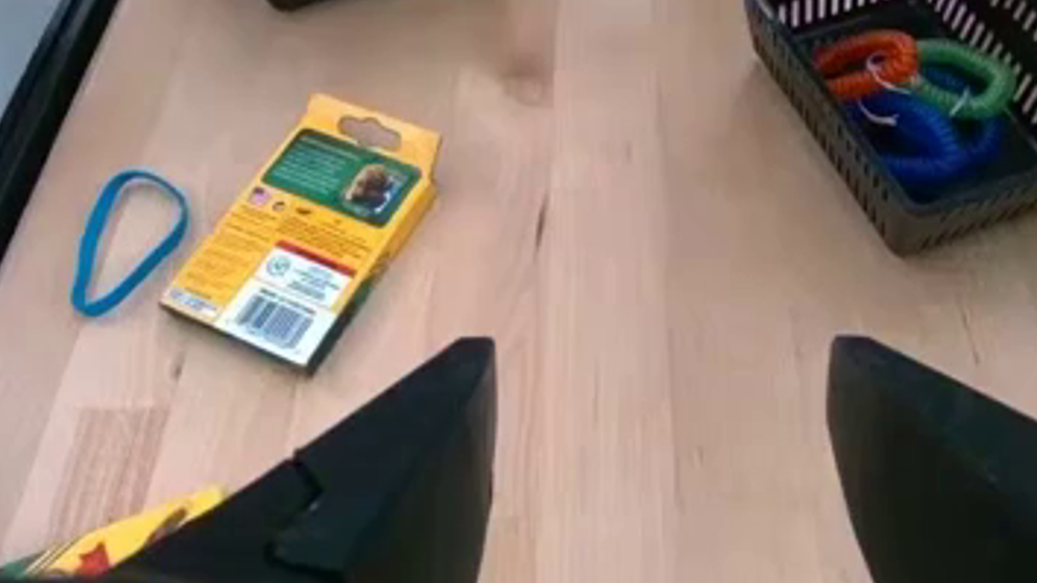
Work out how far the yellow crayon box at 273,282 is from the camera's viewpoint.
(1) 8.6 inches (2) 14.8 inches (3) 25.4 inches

2

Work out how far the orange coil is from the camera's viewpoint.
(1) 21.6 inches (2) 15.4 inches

2

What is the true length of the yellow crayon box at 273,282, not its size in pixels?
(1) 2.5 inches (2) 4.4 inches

2

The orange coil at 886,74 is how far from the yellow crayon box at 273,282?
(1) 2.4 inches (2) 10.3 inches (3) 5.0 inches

2

